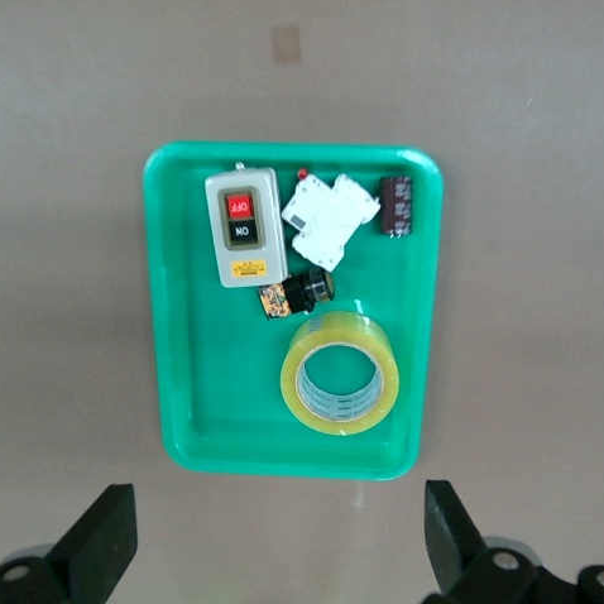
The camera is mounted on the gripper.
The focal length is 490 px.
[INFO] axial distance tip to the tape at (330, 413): 12 inches.
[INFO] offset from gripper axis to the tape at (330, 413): Move the gripper 1 inch to the right and 3 inches down.
